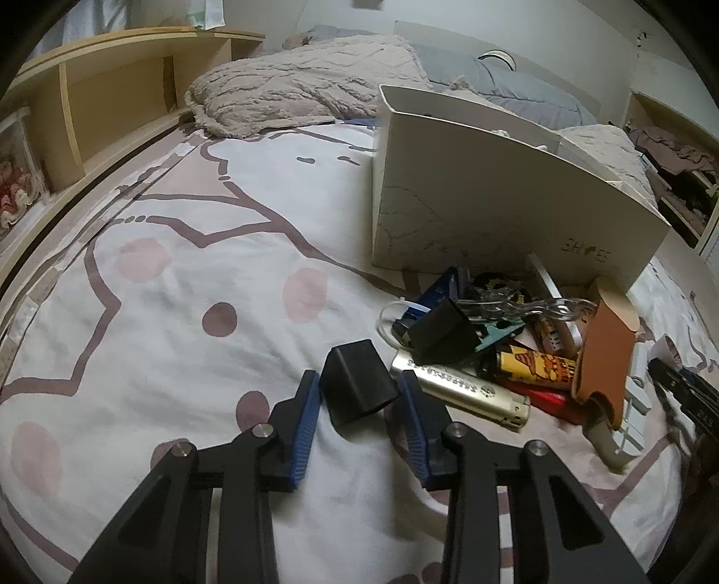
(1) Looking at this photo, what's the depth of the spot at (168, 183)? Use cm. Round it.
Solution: 23cm
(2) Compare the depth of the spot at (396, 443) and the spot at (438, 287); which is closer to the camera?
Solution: the spot at (396, 443)
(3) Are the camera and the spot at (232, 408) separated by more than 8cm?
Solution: yes
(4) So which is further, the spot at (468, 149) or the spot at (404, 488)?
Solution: the spot at (468, 149)
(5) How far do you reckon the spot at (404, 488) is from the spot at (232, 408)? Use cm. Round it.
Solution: 8cm
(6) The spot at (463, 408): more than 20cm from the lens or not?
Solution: no
